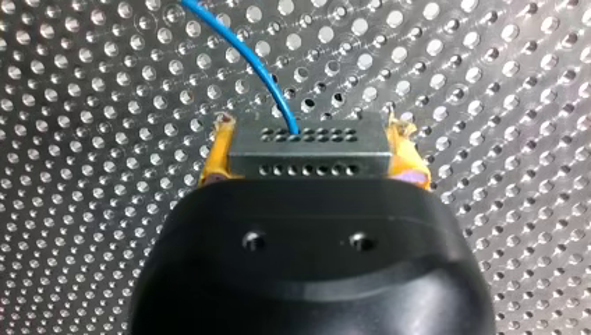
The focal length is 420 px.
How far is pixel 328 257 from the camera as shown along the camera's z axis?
7.4 centimetres

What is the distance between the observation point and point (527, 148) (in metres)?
0.260

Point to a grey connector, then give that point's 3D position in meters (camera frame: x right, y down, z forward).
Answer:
(307, 155), at (0.003, -0.004, 0.115)

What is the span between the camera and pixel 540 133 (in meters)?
0.255

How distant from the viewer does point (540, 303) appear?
31.1 centimetres

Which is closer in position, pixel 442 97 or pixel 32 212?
pixel 442 97

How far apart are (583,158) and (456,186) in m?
0.075

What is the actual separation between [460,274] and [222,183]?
5.3 cm

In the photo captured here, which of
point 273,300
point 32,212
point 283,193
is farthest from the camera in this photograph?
point 32,212

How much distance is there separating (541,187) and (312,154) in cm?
21.9

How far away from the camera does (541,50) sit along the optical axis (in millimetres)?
234

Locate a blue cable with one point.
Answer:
(240, 52)

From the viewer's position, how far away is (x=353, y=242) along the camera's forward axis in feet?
0.257

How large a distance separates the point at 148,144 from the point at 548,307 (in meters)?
0.319

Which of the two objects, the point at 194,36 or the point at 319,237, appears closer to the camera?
the point at 319,237

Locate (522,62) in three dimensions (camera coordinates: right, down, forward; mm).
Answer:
(129, -62, 238)

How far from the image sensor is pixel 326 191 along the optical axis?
0.299ft

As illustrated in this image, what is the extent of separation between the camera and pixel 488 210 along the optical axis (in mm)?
283

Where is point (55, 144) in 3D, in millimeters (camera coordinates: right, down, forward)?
(-182, -21, 319)
